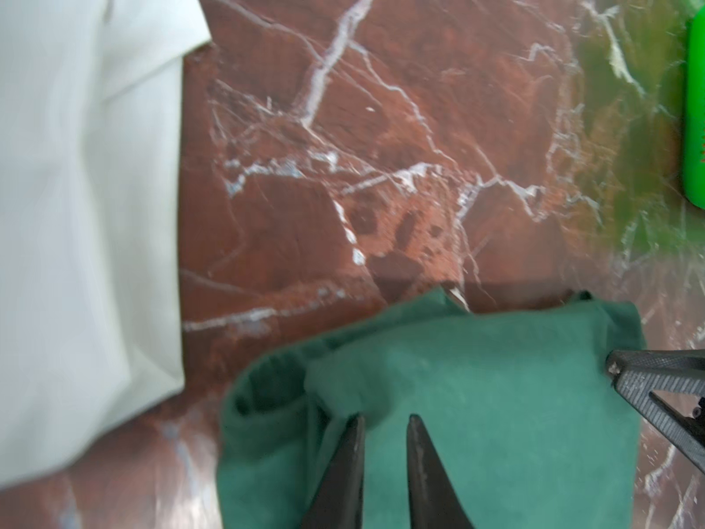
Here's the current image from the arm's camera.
- the white t-shirt at [54, 184] or the green cloth at [491, 390] closer to fingers
- The green cloth is nearer.
